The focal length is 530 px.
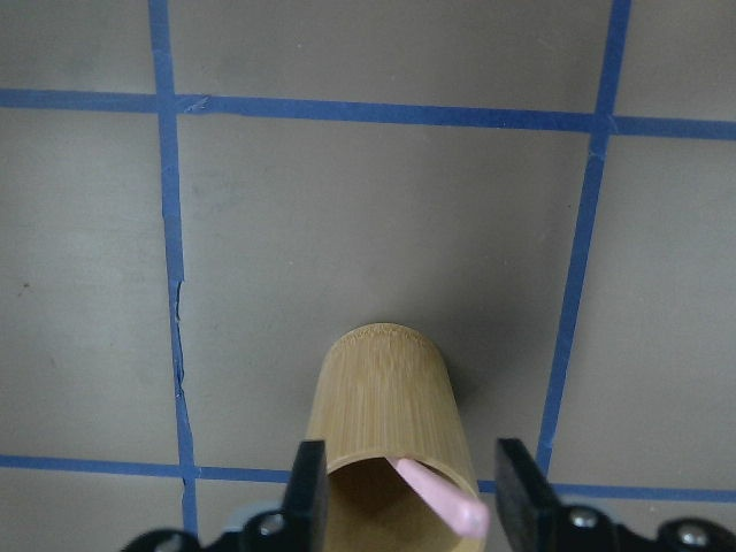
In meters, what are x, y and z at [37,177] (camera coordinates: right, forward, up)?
(-0.189, 0.303, 0.056)

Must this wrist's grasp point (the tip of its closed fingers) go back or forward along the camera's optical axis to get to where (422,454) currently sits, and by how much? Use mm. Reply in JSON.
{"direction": "forward", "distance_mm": 47}

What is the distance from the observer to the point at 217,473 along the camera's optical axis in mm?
363

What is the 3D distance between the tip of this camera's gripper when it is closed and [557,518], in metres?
0.056

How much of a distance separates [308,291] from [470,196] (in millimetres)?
110

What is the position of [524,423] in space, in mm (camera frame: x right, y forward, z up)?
(100, 345, -95)

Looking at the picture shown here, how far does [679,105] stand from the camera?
0.283m

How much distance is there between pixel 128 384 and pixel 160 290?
2.78 inches

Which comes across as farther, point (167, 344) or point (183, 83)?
point (167, 344)

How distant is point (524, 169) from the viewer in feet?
0.969

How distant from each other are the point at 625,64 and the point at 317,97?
0.161 metres

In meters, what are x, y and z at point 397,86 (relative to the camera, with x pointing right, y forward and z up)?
(0.014, 0.284, 0.100)

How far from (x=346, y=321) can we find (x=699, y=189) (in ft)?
0.702

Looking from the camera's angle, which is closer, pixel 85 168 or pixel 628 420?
pixel 85 168

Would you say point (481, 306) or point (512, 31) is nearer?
point (512, 31)

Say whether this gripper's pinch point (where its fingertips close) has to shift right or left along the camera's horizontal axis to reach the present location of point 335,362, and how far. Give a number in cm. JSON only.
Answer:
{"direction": "left", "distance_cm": 3.1}

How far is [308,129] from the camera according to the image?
11.47 inches

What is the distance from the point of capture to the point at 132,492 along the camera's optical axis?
0.369 metres

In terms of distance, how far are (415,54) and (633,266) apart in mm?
173

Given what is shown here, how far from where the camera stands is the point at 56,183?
30.3cm

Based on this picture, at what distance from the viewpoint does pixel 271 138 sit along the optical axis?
0.962 feet

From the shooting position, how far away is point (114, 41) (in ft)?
0.917

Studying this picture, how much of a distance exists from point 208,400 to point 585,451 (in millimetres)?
248

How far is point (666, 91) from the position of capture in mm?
281

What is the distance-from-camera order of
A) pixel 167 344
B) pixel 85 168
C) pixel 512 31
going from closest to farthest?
pixel 512 31 → pixel 85 168 → pixel 167 344

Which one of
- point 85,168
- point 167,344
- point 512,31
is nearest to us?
point 512,31

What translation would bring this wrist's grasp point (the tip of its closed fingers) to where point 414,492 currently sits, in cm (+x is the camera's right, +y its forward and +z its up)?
(1.1, 12.2, -5.7)
